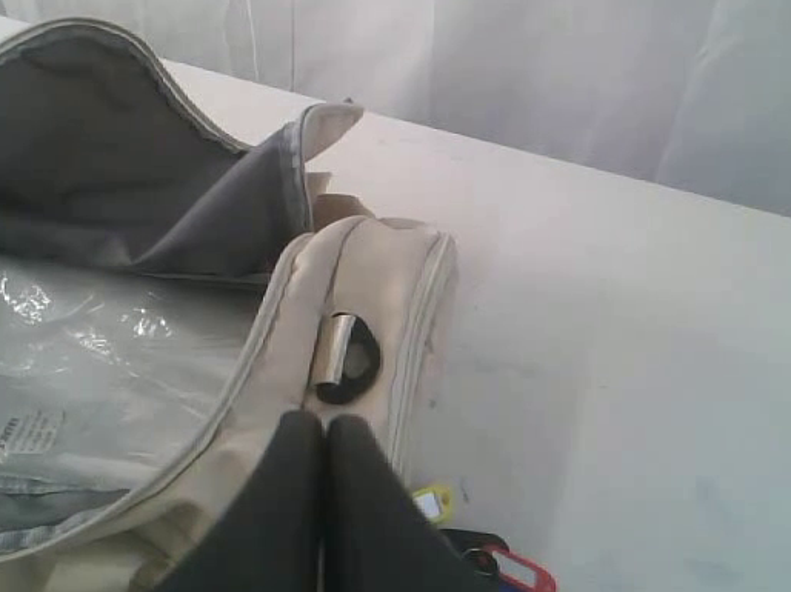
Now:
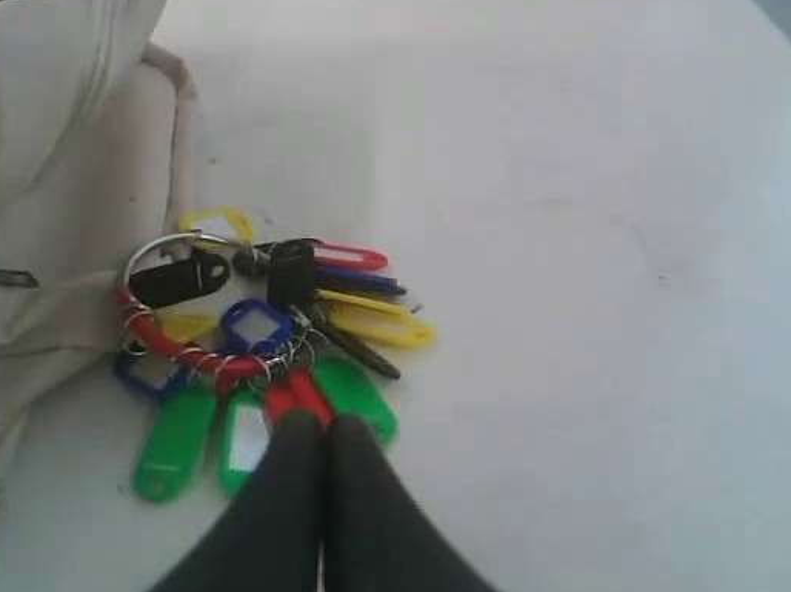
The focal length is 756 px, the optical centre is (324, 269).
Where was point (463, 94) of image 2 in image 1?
[670, 391]
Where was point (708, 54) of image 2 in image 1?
out of view
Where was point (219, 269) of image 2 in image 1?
hidden
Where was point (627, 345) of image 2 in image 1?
out of view
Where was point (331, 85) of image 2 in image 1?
[550, 335]
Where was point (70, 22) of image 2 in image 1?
hidden
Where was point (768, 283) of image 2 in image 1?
out of view
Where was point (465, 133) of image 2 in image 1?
[660, 446]
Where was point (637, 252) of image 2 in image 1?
out of view
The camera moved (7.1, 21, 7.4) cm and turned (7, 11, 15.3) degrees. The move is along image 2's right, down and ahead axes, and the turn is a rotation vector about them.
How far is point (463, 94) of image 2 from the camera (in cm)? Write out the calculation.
Same point in image 1: (670, 391)
Lens distortion: small
Without the rotation = (670, 391) rotated by (-7, -11, -15.3) degrees = (543, 402)
Parallax in y = 402 - 94 = 308 px
Pixels from centre = 402 - 269 = 133 px
Depth = (focal length * move down - pixels from centre * move ahead) / parallax = (756 * 21 - 133 * 7.4) / 308 = (15876 - 984.2) / 308 = 14891.8 / 308 = 48.3 cm
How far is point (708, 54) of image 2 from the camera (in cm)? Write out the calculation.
Same point in image 1: out of view, so can't triangulate
Depth ~ 50.1 cm
